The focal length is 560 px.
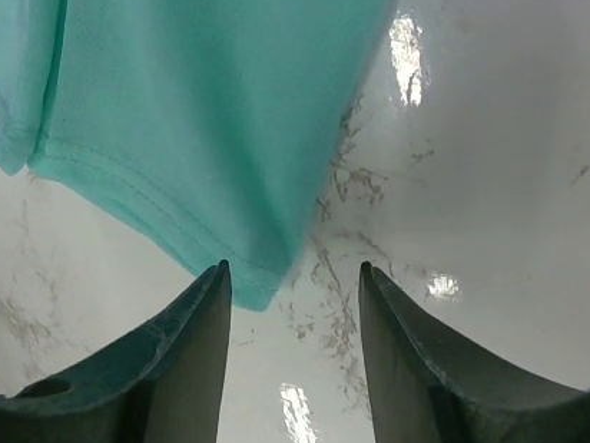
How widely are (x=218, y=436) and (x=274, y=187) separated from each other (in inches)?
4.46

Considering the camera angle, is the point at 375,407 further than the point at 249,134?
No

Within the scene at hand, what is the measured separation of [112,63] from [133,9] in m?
0.019

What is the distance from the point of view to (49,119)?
0.187 metres

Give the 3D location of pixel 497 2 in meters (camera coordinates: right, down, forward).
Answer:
(0.047, -0.050, 0.126)

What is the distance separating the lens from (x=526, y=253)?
0.471 ft

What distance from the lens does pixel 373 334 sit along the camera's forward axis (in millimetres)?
124

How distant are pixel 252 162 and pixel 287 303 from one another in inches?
1.93

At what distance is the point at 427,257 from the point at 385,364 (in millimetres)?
57

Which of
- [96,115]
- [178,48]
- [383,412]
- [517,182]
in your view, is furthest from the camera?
[96,115]

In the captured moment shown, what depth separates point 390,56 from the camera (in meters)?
0.141

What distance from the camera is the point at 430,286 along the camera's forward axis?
0.159 meters

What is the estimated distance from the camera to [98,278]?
0.730ft

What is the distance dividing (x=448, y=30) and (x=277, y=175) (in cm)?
6.2

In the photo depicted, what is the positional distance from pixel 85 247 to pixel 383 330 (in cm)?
14.9

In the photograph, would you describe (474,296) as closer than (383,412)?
No

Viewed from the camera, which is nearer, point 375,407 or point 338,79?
point 375,407

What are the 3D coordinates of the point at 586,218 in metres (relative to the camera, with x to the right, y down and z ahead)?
(0.071, -0.001, 0.134)

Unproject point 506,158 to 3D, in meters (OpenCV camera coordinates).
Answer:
(0.052, -0.016, 0.137)

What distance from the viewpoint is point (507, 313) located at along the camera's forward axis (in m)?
0.152

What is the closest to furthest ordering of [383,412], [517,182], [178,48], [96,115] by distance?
[383,412], [517,182], [178,48], [96,115]

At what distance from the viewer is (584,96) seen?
0.125 m

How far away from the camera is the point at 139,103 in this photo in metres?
0.172
